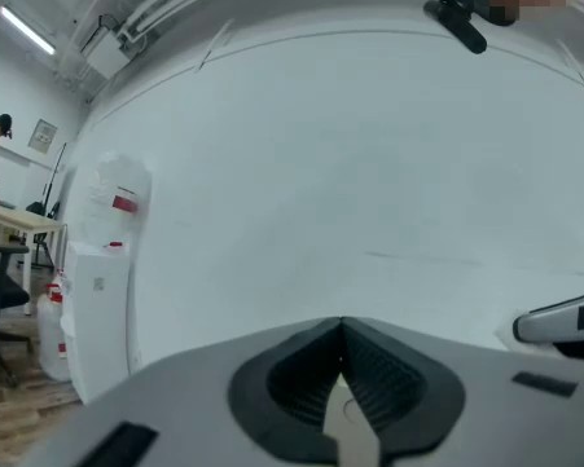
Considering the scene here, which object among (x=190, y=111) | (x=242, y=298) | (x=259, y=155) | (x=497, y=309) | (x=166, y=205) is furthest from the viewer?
(x=190, y=111)

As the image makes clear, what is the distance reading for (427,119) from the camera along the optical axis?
46.2cm

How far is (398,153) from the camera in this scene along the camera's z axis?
1.597 ft

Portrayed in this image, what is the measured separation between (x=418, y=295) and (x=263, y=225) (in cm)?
48.4

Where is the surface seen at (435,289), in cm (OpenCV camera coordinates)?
(35.4, 14.8, 39.8)

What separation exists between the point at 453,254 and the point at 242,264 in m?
0.608

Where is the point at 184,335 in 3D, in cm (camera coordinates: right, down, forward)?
(-40.9, 37.4, 66.9)

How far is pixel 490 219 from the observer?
35.7cm

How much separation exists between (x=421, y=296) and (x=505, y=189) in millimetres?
410

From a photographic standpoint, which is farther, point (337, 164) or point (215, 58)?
point (215, 58)

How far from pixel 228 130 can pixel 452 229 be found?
0.882 metres

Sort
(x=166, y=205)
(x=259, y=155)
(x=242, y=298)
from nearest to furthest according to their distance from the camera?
(x=242, y=298), (x=259, y=155), (x=166, y=205)

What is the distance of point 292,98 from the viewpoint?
0.671m

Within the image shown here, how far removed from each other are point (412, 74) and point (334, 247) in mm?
708

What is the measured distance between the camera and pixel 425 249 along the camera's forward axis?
42.3 centimetres

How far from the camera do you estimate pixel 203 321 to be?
0.643m

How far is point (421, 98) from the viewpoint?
0.479 meters

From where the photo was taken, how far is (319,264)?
0.526 meters

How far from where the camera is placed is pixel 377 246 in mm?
474

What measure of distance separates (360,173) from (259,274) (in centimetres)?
42.1

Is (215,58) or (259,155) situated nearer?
(259,155)

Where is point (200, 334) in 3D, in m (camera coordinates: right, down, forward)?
(-0.331, 0.349, 0.643)
